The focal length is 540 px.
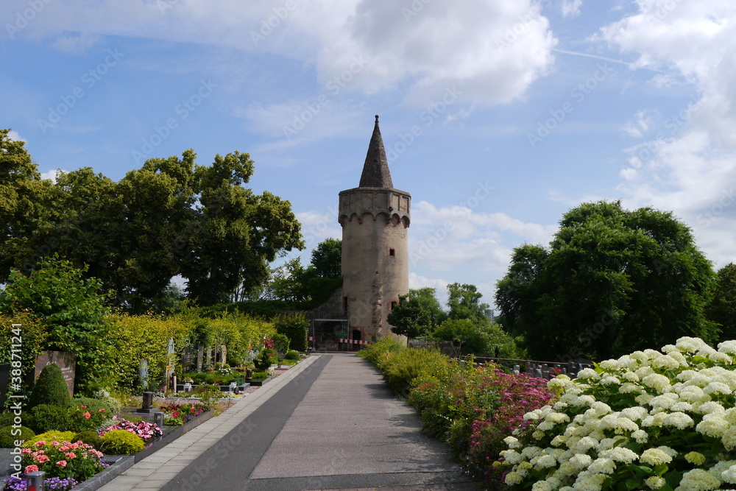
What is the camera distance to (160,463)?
802cm

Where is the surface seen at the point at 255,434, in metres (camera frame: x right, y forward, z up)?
(-2.14, 10.26, -3.58)

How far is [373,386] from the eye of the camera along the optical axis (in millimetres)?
19016

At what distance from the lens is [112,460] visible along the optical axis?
7.66m

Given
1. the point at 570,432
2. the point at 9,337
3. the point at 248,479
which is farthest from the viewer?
the point at 9,337

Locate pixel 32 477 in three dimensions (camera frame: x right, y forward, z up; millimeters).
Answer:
(-3681, 5938, -2540)

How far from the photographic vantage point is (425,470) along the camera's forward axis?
7809 millimetres

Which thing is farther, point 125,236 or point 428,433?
point 125,236

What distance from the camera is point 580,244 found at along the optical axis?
29.8 metres

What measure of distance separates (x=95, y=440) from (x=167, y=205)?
33.5 m

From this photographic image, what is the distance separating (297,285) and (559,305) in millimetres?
29370

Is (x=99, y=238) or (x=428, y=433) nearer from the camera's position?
(x=428, y=433)

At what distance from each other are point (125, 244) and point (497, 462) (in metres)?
37.3

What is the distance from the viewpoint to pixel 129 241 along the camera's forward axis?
38656mm

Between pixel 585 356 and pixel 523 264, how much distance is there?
11.1 metres

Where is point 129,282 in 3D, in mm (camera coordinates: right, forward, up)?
(-16503, 37562, -2551)

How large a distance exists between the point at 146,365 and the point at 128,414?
379 cm

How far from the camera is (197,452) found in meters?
8.79

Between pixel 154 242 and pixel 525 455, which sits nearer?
pixel 525 455

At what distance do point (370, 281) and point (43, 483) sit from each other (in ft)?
139

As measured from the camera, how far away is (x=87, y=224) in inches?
1505

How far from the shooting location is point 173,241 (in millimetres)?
39156

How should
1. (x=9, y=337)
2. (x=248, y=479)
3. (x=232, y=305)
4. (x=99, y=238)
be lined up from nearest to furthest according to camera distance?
(x=248, y=479)
(x=9, y=337)
(x=99, y=238)
(x=232, y=305)
